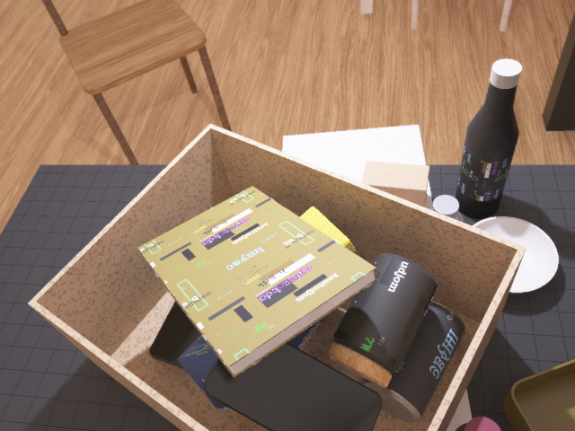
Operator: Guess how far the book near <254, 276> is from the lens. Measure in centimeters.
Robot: 49.6 cm
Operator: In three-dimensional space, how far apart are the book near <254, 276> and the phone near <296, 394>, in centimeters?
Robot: 11.7 cm
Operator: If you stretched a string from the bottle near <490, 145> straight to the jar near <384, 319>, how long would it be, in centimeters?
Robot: 26.0 cm
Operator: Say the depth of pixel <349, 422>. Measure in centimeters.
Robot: 47.9 cm
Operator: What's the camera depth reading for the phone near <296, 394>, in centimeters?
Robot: 48.0 cm
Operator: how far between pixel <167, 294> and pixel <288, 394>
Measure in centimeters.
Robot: 29.2 cm
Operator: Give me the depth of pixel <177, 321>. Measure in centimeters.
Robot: 64.7 cm
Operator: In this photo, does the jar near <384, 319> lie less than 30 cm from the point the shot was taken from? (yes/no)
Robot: No
